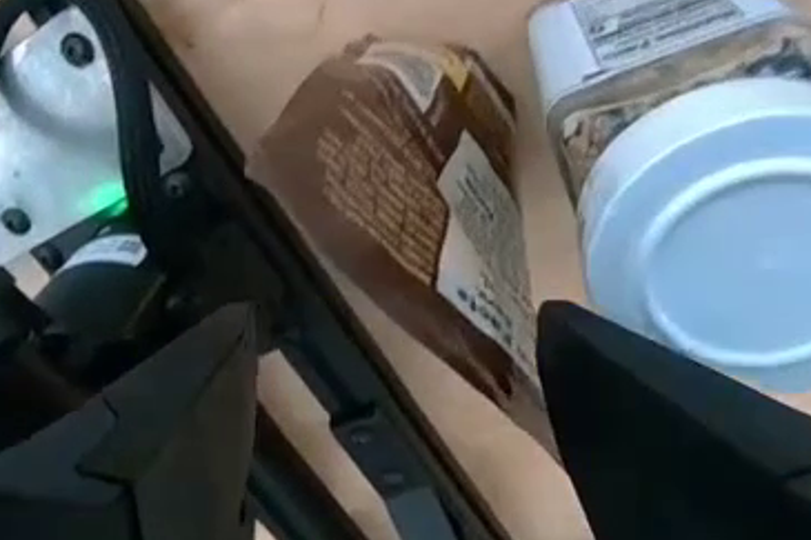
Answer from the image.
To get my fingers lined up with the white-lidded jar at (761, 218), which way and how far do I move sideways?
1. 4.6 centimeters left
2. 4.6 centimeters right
2
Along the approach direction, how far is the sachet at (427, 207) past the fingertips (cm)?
1.5 centimeters.
